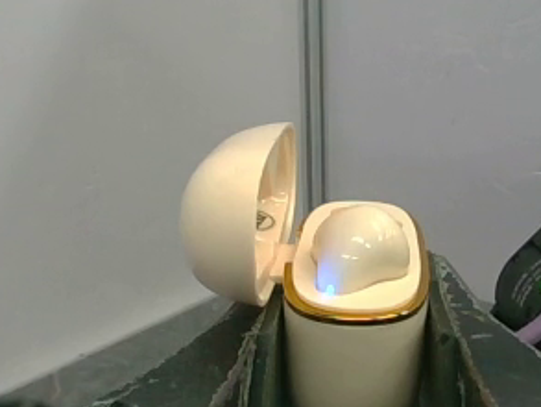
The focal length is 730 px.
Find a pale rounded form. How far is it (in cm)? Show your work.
Location: (360, 245)
Opposite edges: (312, 257), (406, 238)
Span in the image = sqrt((406 - 312)^2 + (257 - 238)^2) = 96 px
Actual span ≈ 1.5 cm
Depth = focal length * actual span / span in the image = 730 * 1.5 / 96 = 11.4 cm
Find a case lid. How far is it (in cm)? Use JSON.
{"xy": [240, 191], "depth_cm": 10.3}
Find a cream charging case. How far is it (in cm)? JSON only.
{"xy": [355, 287], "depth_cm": 10.6}
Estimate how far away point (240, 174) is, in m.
0.106
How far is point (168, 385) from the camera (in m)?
0.084
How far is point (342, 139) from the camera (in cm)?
105.6
